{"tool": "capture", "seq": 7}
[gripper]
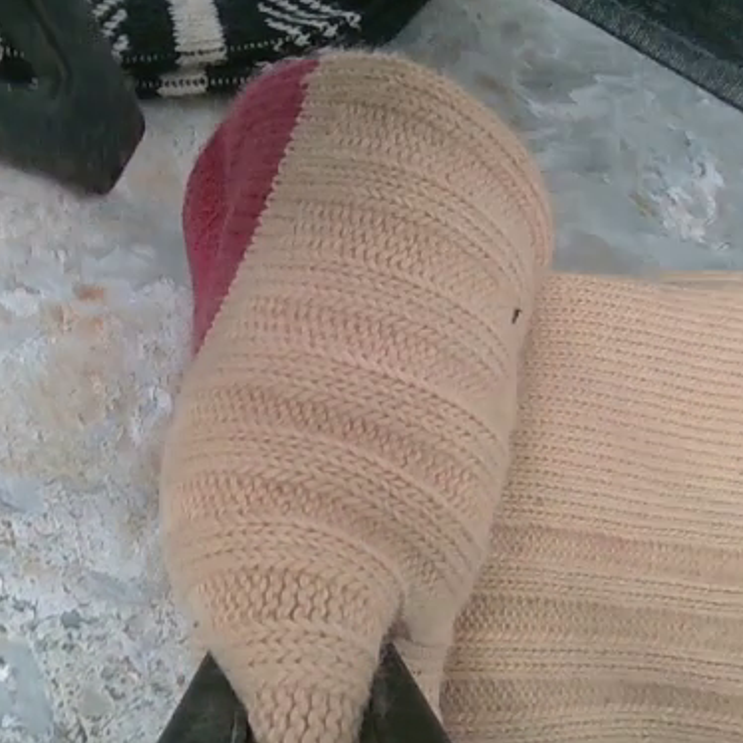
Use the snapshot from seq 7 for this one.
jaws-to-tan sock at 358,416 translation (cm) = right by 1, up by 3, forward by 0
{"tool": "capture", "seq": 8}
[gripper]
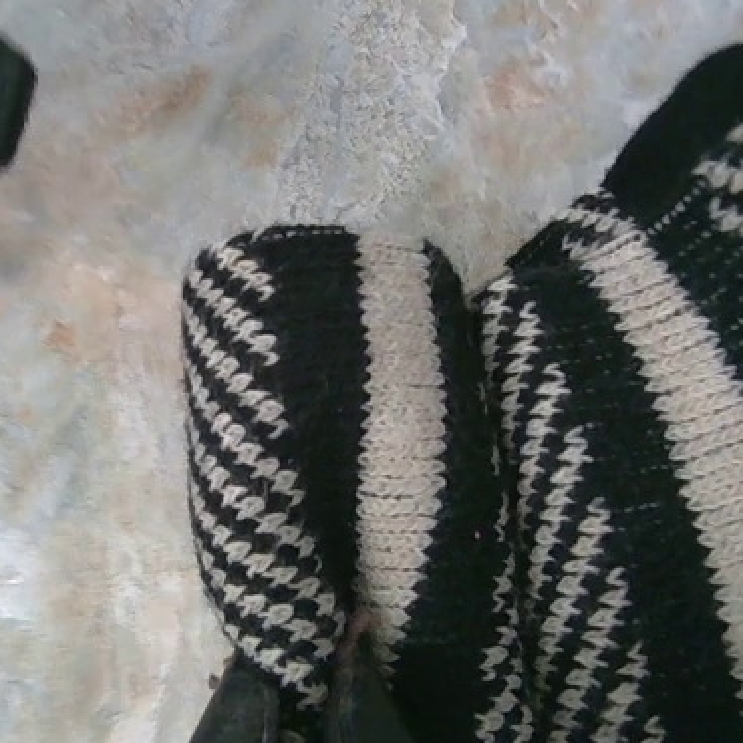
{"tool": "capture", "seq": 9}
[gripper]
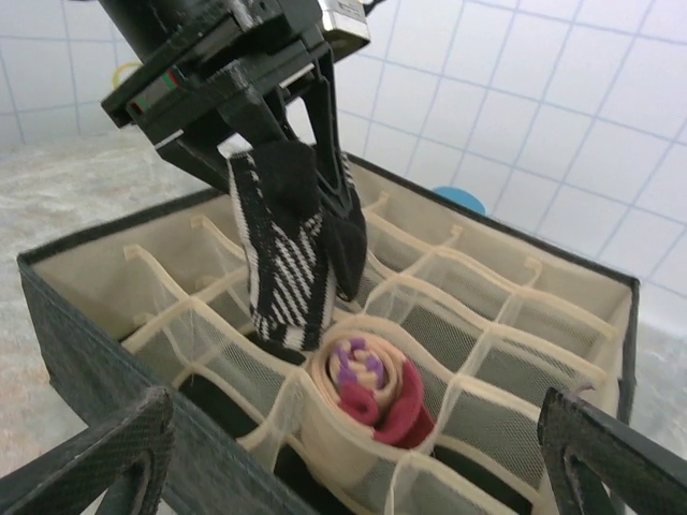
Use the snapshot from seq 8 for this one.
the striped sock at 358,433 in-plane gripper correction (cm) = right by 1, up by 3
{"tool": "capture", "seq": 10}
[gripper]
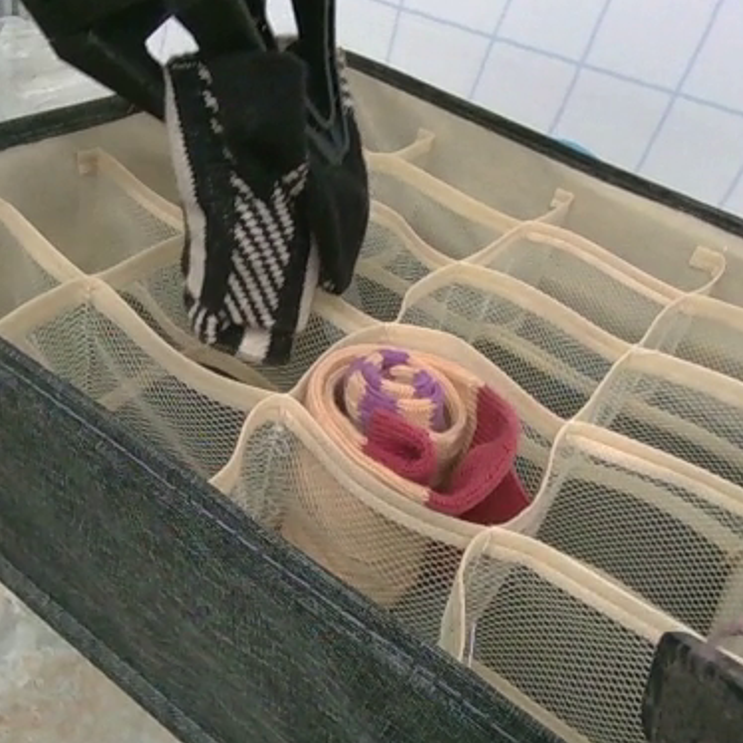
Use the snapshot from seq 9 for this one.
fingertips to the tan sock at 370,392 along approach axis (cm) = 10
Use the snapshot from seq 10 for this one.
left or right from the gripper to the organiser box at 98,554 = left
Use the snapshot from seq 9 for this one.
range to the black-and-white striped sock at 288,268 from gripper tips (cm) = 10
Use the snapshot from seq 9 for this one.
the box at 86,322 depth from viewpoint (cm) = 21
